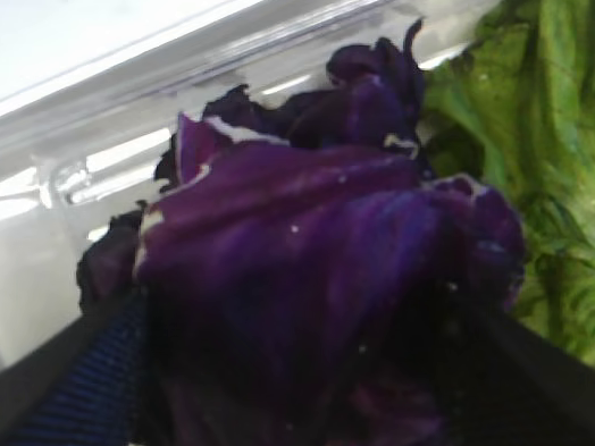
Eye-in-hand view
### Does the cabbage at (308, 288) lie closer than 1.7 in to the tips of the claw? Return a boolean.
True

